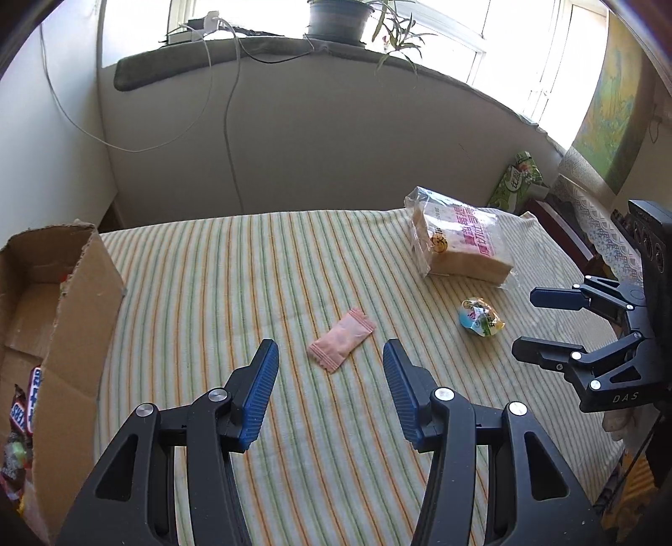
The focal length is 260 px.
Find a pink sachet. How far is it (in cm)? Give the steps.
Position in the image: (353, 329)
Edge pixels: (331, 328), (353, 349)
Size in pixels = sqrt((353 - 331)^2 + (349 - 328)^2) = 30 px
Real size: about 2.0 cm
Distance = focal length * real size / size in pixels = 260 * 2.0 / 30 = 17.3 cm
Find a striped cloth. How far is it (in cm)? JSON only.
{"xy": [332, 471], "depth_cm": 11.4}
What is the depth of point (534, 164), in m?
0.62
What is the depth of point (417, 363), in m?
0.17
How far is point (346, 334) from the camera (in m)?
0.17
